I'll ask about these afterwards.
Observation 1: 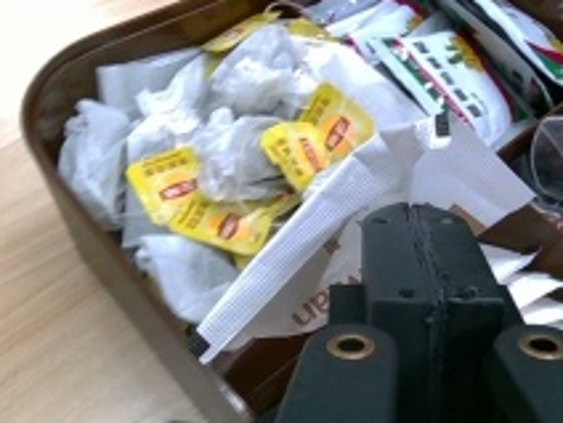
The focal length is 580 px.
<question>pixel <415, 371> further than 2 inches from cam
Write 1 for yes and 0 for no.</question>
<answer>1</answer>
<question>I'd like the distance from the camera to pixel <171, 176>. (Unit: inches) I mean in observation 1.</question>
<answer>It's 8.6 inches away.</answer>
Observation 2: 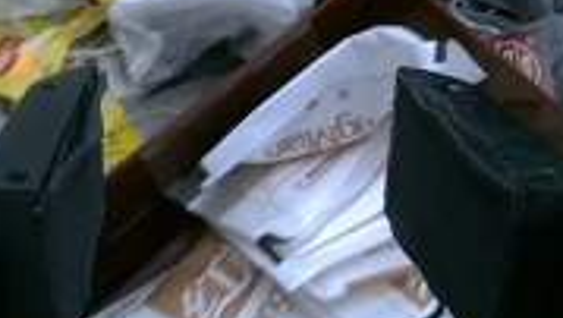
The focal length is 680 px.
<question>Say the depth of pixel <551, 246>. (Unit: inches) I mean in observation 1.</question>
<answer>Close to 7.8 inches.</answer>
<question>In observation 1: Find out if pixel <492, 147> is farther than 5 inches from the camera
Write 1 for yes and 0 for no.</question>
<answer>1</answer>
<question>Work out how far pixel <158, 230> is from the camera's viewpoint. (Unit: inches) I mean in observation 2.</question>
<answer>6.9 inches, roughly.</answer>
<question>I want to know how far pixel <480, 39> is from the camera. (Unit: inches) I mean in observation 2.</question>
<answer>It's about 6.6 inches away.</answer>
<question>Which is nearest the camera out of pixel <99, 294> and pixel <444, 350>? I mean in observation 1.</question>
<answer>Pixel <444, 350>, I think.</answer>
